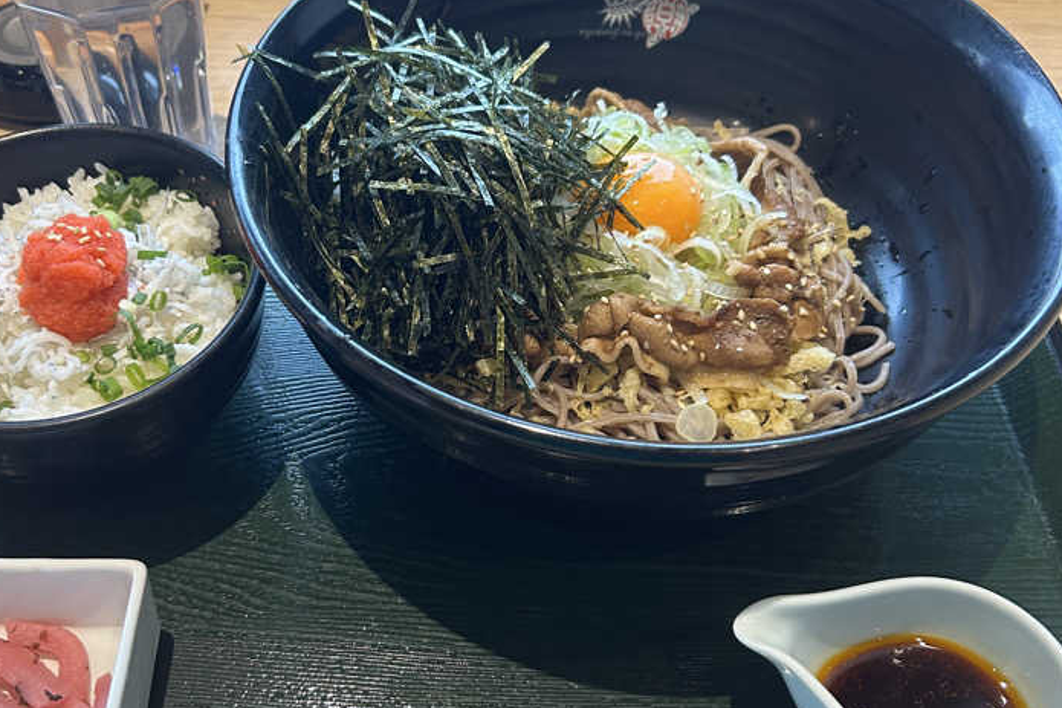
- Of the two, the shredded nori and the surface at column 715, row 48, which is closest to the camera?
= shredded nori
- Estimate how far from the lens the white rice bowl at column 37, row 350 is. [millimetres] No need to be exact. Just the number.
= 393
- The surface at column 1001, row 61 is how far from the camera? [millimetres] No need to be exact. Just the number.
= 396
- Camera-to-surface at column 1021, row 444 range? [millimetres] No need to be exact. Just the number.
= 416
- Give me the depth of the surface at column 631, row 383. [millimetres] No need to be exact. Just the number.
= 408
